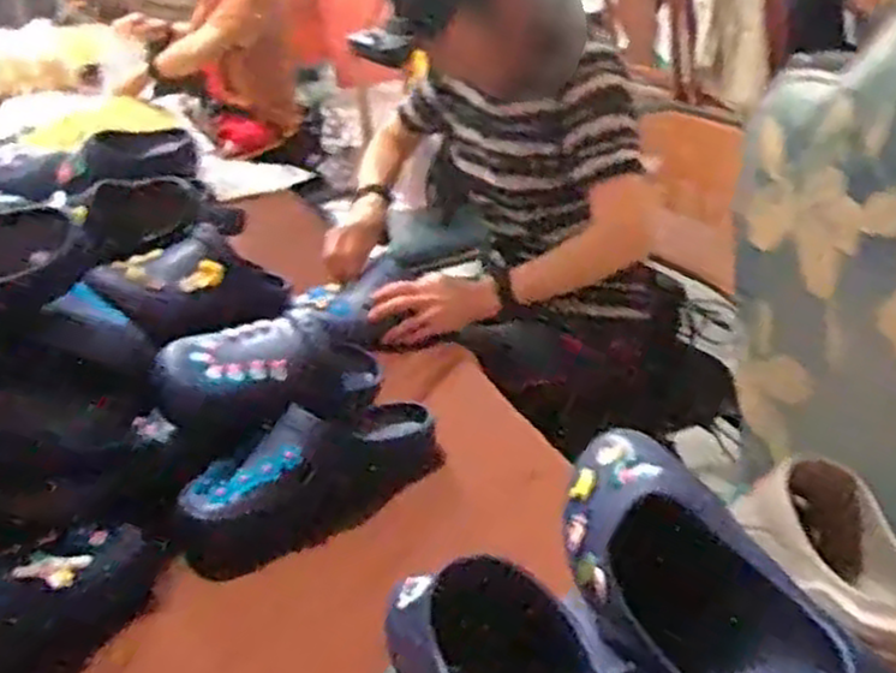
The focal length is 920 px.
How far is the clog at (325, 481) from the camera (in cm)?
93.3
